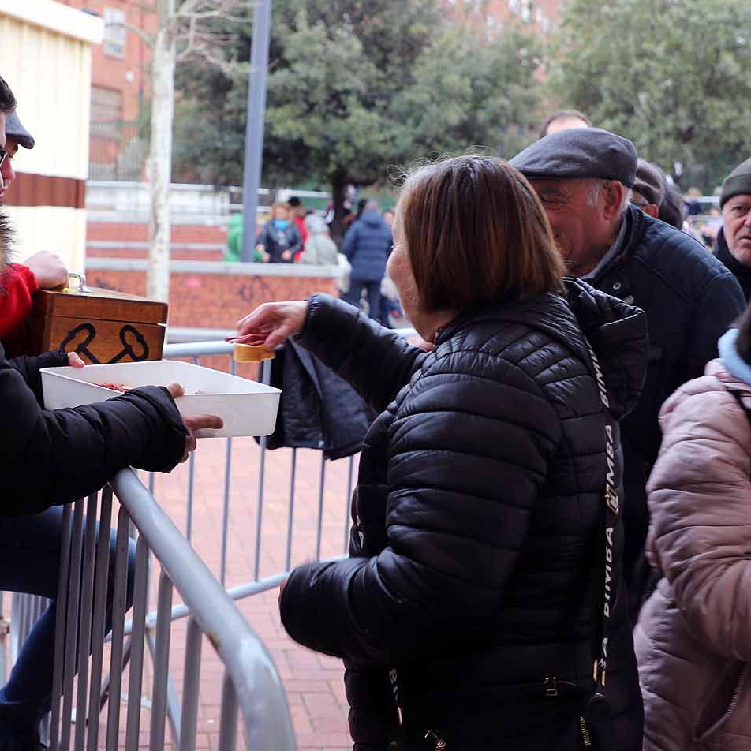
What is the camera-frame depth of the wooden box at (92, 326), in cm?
270.1
